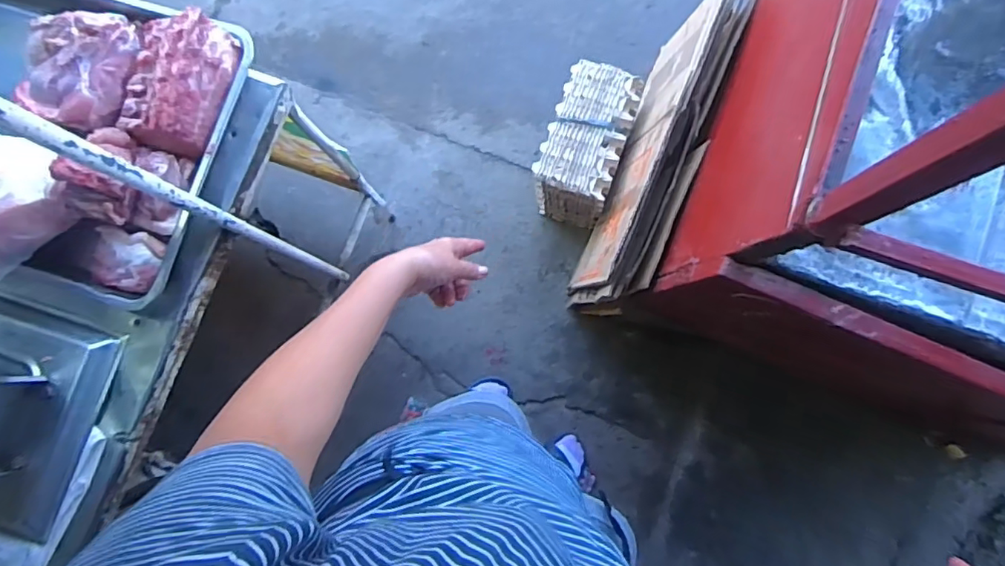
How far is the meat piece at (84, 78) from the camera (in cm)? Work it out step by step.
Edges: (27, 49), (139, 49)
True span ≈ 15.0 cm
Apparent span = 139 - 27 = 112 px
Focal length ≈ 550 px
Distance from the camera = focal length × true span / apparent span = 550 × 15.0 / 112 = 73.7 cm
